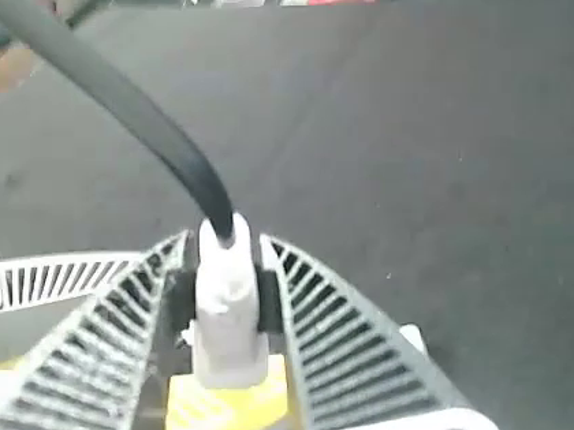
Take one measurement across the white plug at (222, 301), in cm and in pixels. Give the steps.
Physical size ≈ 1.2 cm
Endpoints: (196, 301), (258, 301)
Size in the image = 258 − 196 = 62 px
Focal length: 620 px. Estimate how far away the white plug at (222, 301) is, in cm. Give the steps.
Depth = focal length × physical size ÷ size in the image = 620 × 1.2 ÷ 62 = 12.0 cm
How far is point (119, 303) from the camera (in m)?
0.102
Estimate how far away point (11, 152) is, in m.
0.513
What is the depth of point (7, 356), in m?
0.193
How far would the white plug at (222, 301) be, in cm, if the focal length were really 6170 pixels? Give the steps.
Depth = focal length × physical size ÷ size in the image = 6170 × 1.2 ÷ 62 = 119.4 cm
